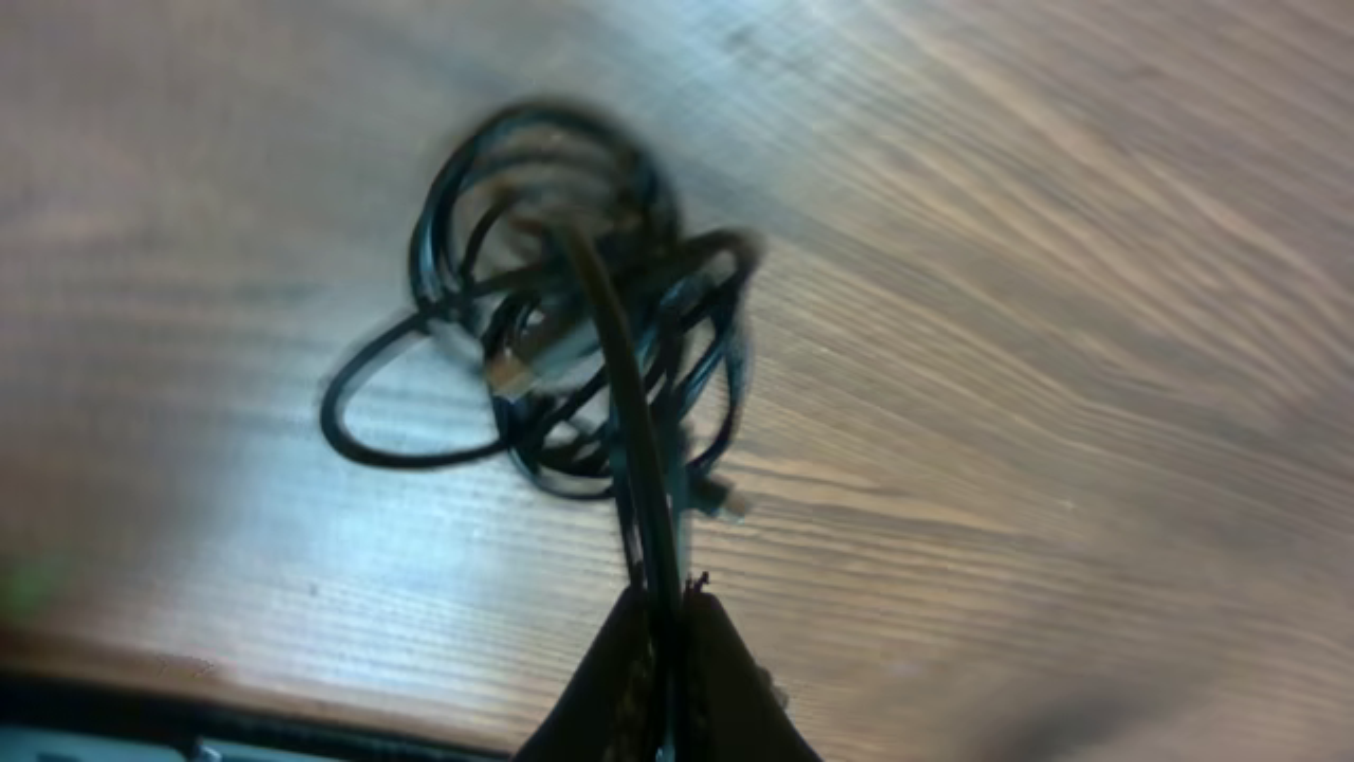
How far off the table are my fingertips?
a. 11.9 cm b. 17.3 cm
b
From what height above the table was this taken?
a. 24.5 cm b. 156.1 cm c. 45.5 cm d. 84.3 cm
a
